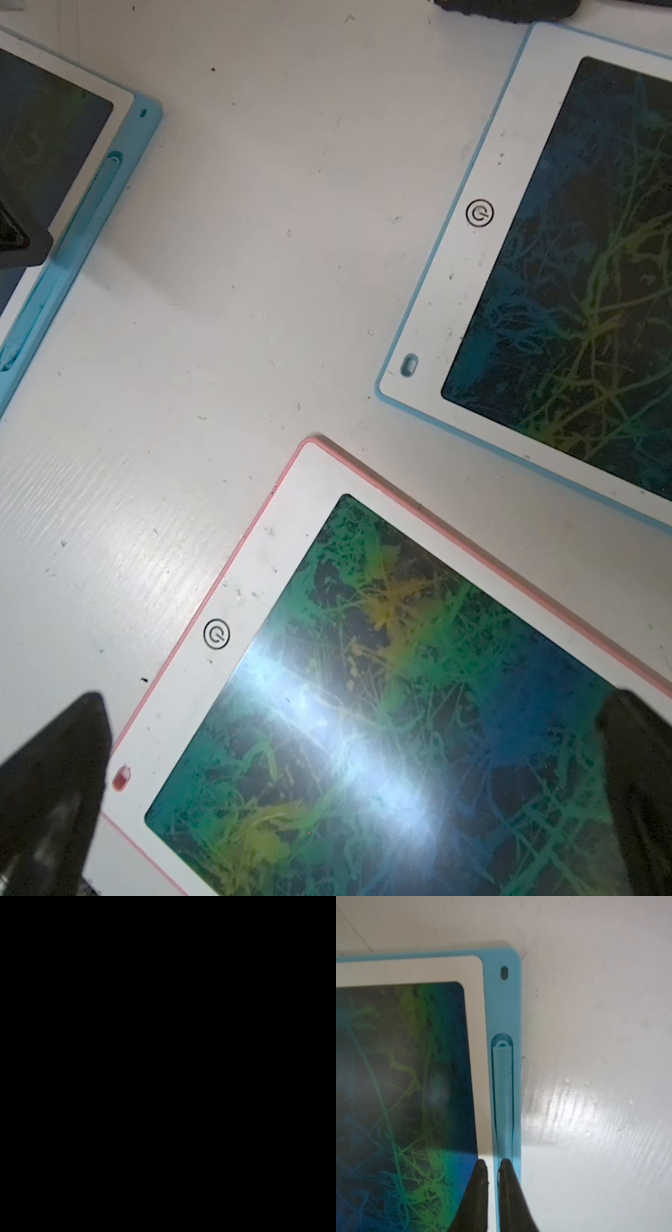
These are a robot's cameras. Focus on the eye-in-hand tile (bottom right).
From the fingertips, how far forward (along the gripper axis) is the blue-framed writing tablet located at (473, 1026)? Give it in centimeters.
1.9
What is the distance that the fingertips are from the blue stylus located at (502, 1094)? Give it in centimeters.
3.7
